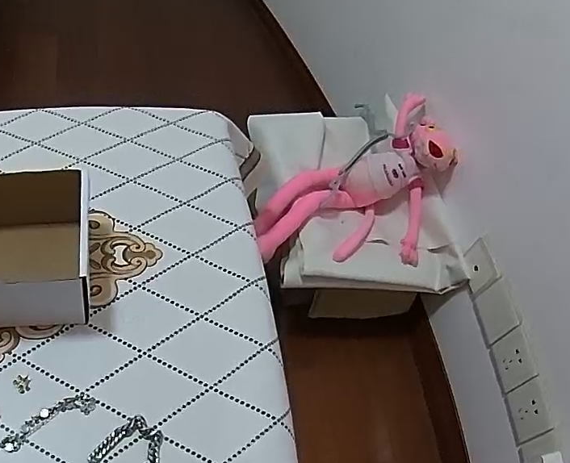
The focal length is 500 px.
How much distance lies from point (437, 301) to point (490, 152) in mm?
309

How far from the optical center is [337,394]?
0.89 metres

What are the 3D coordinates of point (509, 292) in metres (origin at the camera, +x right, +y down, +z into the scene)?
(0.378, 0.075, 0.769)

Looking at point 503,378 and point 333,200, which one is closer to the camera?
point 503,378

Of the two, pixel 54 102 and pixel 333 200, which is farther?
pixel 54 102

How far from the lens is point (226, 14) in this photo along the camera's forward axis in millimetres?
1764

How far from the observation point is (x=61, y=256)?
0.41 metres

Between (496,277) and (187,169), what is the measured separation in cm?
54.9

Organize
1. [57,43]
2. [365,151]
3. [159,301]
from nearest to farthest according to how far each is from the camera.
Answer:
[159,301] < [365,151] < [57,43]

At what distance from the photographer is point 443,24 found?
87.6 centimetres

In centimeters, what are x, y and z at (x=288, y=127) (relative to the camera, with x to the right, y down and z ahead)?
(1.5, -21.4, 101.2)

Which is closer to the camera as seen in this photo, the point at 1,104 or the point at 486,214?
the point at 486,214

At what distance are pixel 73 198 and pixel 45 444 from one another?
0.22m

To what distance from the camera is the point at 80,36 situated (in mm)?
1444

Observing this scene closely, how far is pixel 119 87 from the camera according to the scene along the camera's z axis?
1300 millimetres

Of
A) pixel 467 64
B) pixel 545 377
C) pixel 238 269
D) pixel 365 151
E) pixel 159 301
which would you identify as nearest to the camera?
pixel 159 301

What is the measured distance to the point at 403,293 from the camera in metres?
0.92

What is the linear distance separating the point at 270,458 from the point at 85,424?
5.79 inches

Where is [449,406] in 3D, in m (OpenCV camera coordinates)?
(0.328, 0.306, 0.878)

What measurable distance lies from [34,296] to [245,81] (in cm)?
124.8

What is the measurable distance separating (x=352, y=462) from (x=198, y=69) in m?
1.16

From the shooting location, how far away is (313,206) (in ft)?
2.87

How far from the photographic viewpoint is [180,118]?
58.7 centimetres
